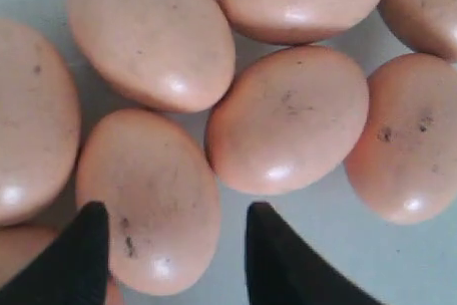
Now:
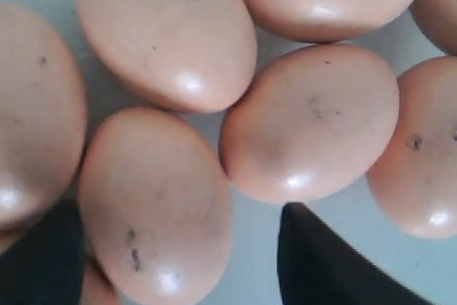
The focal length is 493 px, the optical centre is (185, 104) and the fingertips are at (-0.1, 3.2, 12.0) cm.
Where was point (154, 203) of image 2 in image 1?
[145, 195]
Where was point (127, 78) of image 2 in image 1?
[117, 82]
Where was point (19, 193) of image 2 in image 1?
[21, 190]
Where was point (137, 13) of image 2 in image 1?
[123, 23]
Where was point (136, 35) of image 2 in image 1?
[123, 43]
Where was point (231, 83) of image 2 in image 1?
[212, 84]
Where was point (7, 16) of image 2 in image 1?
[3, 30]
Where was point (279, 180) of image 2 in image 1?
[260, 172]
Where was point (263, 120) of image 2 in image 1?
[243, 118]
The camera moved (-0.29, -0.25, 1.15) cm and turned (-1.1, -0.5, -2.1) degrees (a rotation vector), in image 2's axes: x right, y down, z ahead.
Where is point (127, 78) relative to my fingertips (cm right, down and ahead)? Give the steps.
Match in image 1: (117, 82)
Lens distortion: small
Corrected for the turn = (117, 82) rotated by (1.1, 0.5, 2.1) degrees = (122, 70)
Disparity in y = 70 − 78 = -8 px, too small to triangulate
Estimated depth ≈ 12.6 cm
Right of the camera = (x − centre x) × depth / focal length = (127 − 185) × 12.6 / 493 = -1.5 cm
Down from the camera = (y − centre y) × depth / focal length = (78 − 104) × 12.6 / 493 = -0.7 cm
From the fingertips = (right, down, depth) − fingertips = (-1.5, -0.7, 12.6) − (-0.1, 3.2, 12.0) = (-1.4, -3.9, 0.6) cm
Between the fingers? no
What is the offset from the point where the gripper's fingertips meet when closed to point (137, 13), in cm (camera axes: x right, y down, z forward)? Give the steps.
Match in image 1: (123, 23)
Lens distortion: small
Corrected for the turn = (123, 23) rotated by (1.1, 0.5, 2.1) degrees = (130, 11)
Disparity in x = 130 − 137 = -7 px, too small to triangulate
Estimated depth ≈ 12.4 cm
Right of the camera = (x − centre x) × depth / focal length = (137 − 185) × 12.4 / 493 = -1.2 cm
Down from the camera = (y − centre y) × depth / focal length = (13 − 104) × 12.4 / 493 = -2.3 cm
From the fingertips = (right, down, depth) − fingertips = (-1.2, -2.3, 12.4) − (-0.1, 3.2, 12.0) = (-1.1, -5.5, 0.4) cm
Between the fingers? no
